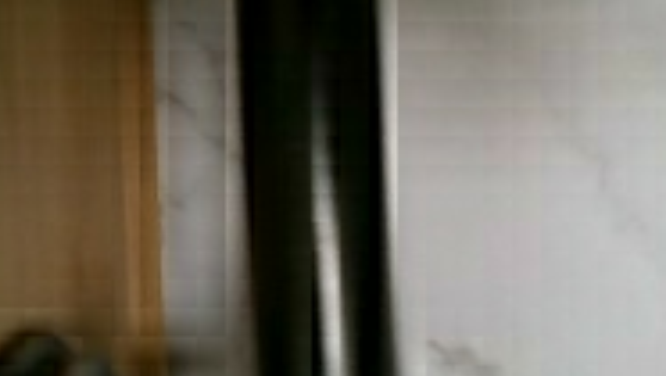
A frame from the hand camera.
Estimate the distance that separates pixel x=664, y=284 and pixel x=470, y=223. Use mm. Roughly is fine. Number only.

42

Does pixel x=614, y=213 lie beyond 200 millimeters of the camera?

Yes

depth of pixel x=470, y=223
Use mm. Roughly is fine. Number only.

241

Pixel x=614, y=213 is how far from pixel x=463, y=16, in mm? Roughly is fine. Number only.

53

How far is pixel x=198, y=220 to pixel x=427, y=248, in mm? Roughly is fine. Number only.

51

